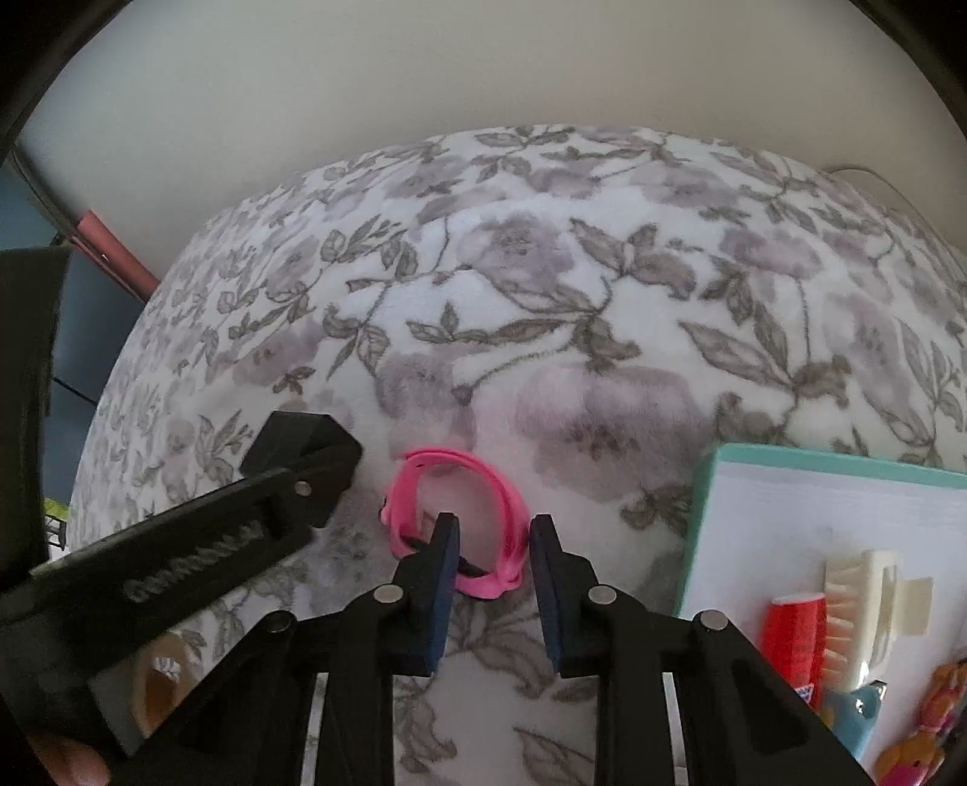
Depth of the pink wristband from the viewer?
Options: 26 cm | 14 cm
14 cm
